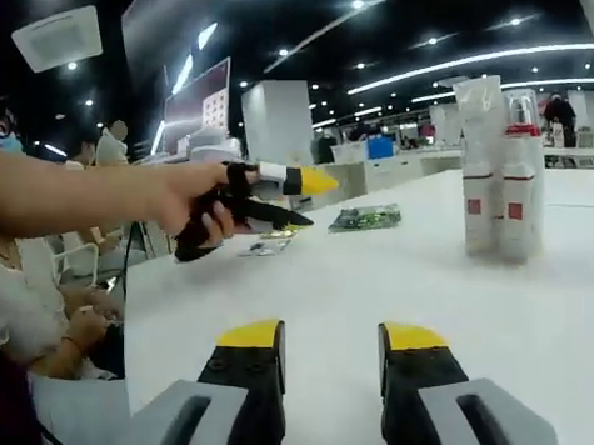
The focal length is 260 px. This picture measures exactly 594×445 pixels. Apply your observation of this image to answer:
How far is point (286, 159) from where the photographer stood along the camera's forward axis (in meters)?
4.84

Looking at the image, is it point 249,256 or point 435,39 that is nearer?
point 249,256

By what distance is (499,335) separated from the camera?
125 mm

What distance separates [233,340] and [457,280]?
0.673ft

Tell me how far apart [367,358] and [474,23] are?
4433 mm

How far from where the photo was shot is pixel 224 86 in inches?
23.43

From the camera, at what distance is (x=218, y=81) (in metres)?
0.61

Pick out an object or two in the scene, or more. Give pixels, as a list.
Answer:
- skincare bottles (499,171)

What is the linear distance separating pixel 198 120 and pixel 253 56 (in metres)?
3.94

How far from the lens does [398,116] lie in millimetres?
4823

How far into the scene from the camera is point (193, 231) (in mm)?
272

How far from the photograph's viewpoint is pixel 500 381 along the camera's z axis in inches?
3.59

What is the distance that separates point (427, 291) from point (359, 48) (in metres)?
4.72

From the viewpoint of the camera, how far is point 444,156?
7.861 ft

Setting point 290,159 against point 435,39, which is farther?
point 290,159

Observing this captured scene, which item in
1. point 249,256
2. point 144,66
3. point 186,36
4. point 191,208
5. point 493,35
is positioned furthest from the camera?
point 493,35

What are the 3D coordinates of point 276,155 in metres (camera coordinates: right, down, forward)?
(-0.385, -1.230, 4.783)

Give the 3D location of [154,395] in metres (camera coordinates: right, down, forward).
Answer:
(-0.097, 0.112, 0.126)
